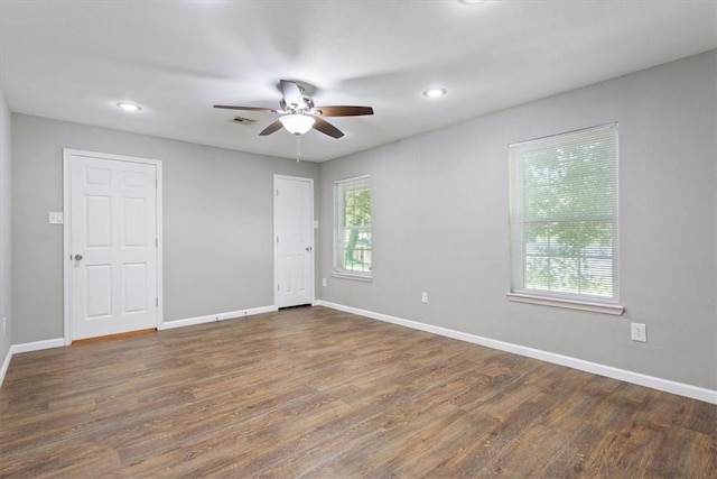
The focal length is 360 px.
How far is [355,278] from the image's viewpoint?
5.43m

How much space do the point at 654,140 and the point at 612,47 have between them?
0.79 metres

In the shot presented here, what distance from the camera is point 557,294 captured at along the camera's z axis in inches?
128

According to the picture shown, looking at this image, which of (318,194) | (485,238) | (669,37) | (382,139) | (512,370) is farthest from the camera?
(318,194)

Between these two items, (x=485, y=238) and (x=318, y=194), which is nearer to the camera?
(x=485, y=238)

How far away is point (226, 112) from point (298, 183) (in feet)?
7.58

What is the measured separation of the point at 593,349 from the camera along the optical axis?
9.82 ft

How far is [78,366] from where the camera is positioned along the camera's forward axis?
326cm

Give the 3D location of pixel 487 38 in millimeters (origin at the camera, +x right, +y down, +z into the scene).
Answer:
(828, -1284, 2303)

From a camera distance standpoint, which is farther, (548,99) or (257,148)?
(257,148)

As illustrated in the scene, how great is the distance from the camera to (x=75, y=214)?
396cm

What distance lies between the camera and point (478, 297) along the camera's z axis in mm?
3822

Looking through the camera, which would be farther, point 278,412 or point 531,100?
point 531,100

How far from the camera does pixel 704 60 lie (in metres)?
2.48

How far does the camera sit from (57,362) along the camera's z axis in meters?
3.34

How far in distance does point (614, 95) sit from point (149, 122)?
4478 millimetres

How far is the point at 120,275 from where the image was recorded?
4254mm

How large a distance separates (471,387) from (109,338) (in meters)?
3.99

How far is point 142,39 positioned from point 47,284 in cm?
298

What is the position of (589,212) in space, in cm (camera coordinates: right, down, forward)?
(194, -23, 301)

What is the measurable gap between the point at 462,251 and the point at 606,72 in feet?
6.61

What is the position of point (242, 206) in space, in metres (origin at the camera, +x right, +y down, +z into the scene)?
(-1.70, -0.48, 5.27)

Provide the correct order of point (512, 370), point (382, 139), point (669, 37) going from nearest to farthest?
point (669, 37) < point (512, 370) < point (382, 139)
